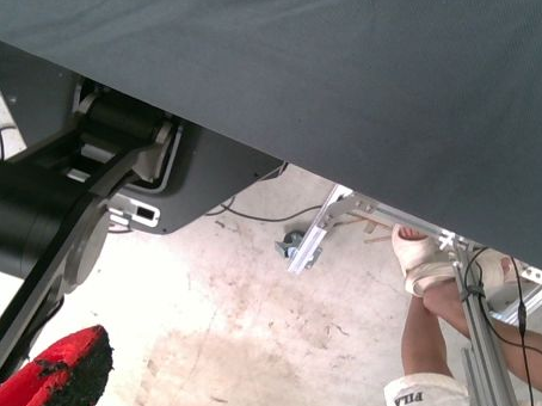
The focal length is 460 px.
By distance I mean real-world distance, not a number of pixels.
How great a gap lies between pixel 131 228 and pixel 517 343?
33.95 inches

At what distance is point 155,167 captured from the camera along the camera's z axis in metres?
0.93

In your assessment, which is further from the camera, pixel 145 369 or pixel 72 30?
pixel 145 369

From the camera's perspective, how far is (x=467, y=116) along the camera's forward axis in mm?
237

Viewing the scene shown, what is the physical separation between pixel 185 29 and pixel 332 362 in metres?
1.77

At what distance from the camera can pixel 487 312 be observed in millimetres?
976

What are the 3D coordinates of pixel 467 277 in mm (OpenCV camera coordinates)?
(459, 174, 1044)

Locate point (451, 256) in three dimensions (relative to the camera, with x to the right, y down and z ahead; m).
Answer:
(0.477, 0.140, 1.182)

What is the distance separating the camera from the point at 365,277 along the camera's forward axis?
1.56 m

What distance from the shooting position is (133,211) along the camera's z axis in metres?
1.04

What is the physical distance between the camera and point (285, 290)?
5.310 ft

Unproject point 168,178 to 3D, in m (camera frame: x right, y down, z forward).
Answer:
(-0.216, -0.051, 0.984)

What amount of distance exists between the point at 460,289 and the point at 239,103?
95.3 centimetres

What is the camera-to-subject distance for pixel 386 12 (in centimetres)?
21.5

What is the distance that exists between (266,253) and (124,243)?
18.70 inches

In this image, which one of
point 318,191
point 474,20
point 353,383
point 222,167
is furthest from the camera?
point 353,383

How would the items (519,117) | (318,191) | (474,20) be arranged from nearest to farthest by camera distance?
(474,20), (519,117), (318,191)

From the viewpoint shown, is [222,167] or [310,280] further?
[310,280]

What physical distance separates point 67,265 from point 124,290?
47.71 inches

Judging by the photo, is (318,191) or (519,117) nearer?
(519,117)

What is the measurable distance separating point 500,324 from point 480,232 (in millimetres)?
804

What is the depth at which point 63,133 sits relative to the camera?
0.77 meters

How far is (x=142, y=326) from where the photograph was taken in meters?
1.77
